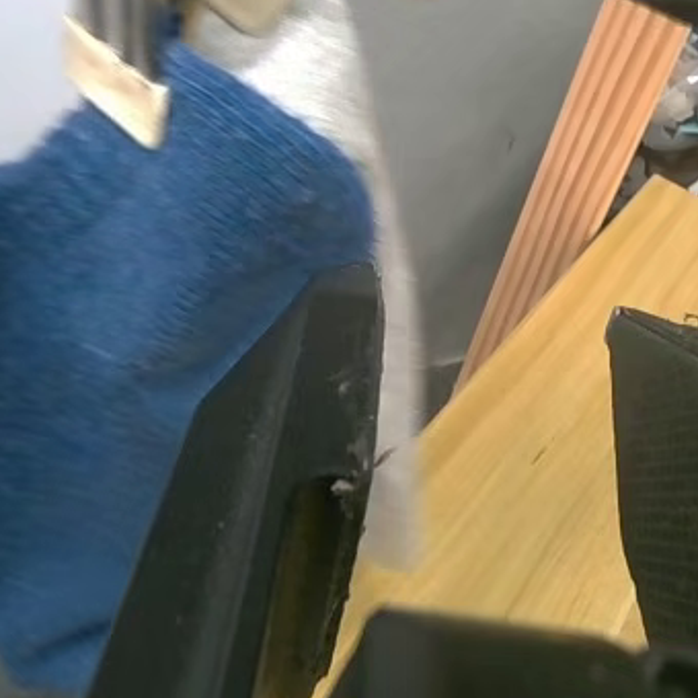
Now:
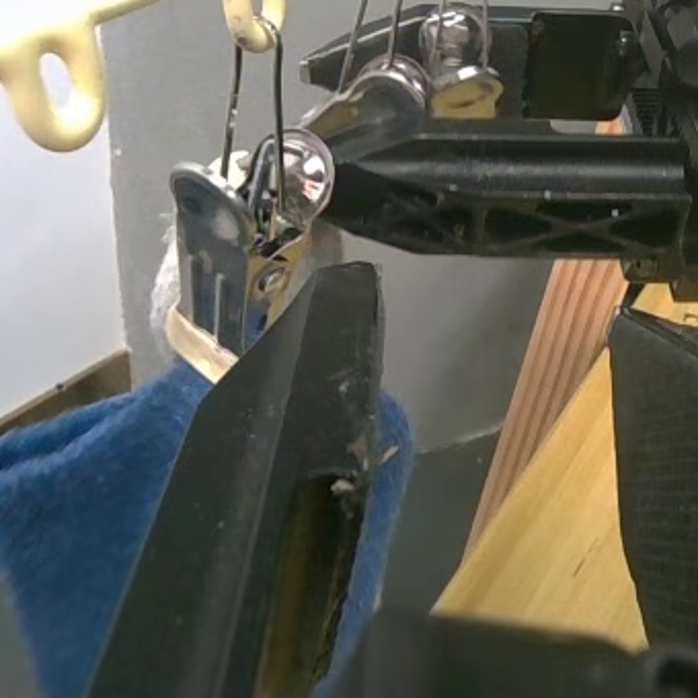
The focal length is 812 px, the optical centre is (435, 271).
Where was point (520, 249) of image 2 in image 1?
moved
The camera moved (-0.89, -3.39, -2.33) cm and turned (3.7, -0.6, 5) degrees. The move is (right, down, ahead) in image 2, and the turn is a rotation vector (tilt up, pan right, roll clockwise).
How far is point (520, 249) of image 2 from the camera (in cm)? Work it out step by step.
In image 1: it moved, so can't triangulate
Depth by eye ~ 13.3 cm
